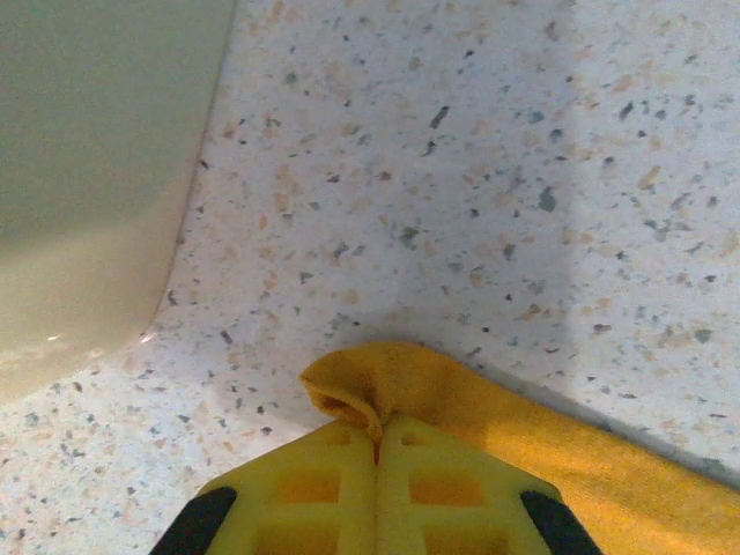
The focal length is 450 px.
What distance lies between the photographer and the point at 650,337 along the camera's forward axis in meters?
0.09

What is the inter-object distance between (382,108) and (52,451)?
0.12m

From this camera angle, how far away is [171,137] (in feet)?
0.28

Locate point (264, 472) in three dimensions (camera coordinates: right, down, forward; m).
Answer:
(-0.016, 0.030, 0.068)

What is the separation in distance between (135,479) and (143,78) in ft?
0.30

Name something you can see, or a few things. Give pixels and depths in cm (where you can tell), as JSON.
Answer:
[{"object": "cream holder", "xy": [93, 174]}, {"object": "t-shirt", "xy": [393, 376], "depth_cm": 9.2}]

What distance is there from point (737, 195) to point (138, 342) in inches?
4.99

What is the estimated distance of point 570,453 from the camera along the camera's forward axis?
9.0 cm

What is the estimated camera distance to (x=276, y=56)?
0.09 metres

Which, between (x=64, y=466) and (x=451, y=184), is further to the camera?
(x=64, y=466)

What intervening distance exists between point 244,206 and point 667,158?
83 millimetres

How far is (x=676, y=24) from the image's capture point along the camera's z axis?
0.259ft

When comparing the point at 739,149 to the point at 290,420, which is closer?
the point at 739,149

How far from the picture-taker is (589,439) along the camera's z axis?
89 millimetres

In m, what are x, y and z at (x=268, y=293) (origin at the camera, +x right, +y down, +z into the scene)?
(-0.022, 0.004, 0.098)

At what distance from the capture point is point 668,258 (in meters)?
0.08

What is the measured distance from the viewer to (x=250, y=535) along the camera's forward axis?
5.5 centimetres
